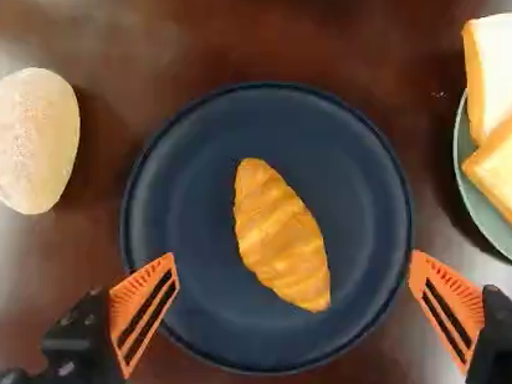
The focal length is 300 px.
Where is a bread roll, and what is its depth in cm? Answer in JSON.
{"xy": [22, 139], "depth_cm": 20.7}
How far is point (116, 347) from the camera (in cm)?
11.8
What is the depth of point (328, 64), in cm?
28.2
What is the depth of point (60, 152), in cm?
22.7
